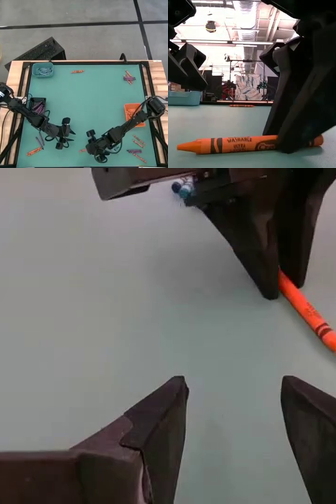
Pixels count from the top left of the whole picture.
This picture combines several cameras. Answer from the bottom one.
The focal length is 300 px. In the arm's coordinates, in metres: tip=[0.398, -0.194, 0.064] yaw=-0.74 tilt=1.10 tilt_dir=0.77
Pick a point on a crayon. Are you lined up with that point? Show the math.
Crayon: at (314, 321)
Where the gripper would land if it went straight down: (218, 439)
Error right in the picture ~ 0.059 m
Error up in the picture ~ 0.073 m
Picture right, in the arm's axes = (cos(yaw), sin(yaw)) = (cos(-0.74), sin(-0.74)) = (0.738, -0.674)
Picture up, in the arm's axes = (-sin(yaw), cos(yaw)) = (0.674, 0.738)
Move = error right * picture right + error up * picture up = 0.059 * (0.738, -0.674) + 0.073 * (0.674, 0.738) = (0.093, 0.014) m
New position = tip + move = (0.398, -0.194) + (0.093, 0.014) = (0.491, -0.180) m
Length of the move = sqrt(0.093**2 + 0.014**2) = 0.094 m
Lined up (within 0.02 m)? 0.094 >= 0.02, so no
